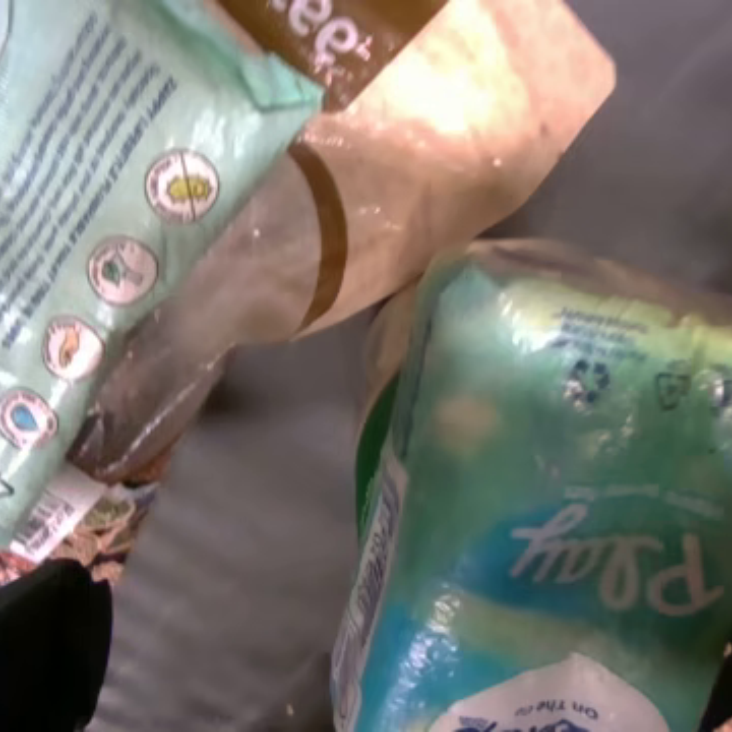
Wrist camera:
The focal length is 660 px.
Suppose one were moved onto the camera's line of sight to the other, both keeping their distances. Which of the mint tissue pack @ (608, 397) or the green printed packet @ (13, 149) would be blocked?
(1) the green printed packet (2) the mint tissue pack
1
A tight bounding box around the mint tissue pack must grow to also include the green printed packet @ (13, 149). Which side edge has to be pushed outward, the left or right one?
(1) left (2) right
1
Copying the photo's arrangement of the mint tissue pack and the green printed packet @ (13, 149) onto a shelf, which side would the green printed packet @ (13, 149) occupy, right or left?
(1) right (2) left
2
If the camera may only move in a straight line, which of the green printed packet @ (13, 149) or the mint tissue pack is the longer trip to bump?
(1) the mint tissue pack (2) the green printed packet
2
